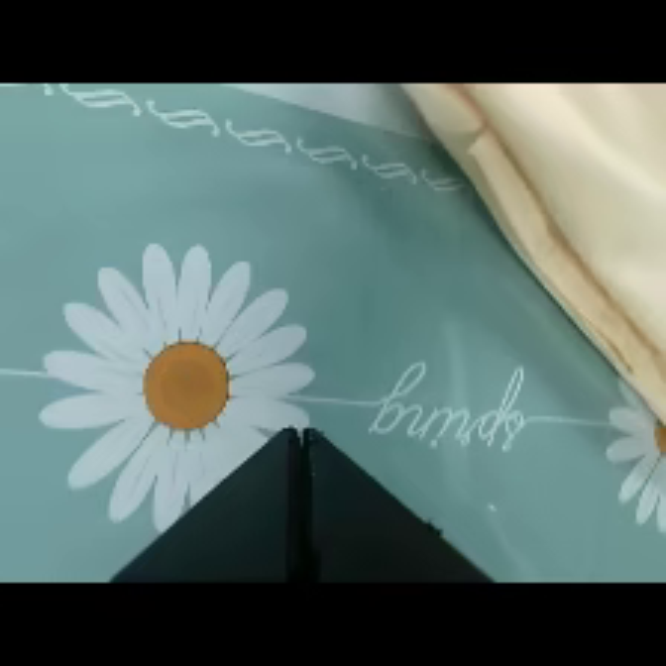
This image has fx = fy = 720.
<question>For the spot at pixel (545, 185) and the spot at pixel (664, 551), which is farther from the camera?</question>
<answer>spot at pixel (664, 551)</answer>
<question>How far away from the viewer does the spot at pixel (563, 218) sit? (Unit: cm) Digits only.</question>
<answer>36.4</answer>
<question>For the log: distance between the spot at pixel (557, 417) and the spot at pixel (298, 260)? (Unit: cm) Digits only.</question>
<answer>17.7</answer>
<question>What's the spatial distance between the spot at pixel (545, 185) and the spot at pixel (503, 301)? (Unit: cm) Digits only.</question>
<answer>6.4</answer>
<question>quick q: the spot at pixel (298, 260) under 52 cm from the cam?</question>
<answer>yes</answer>
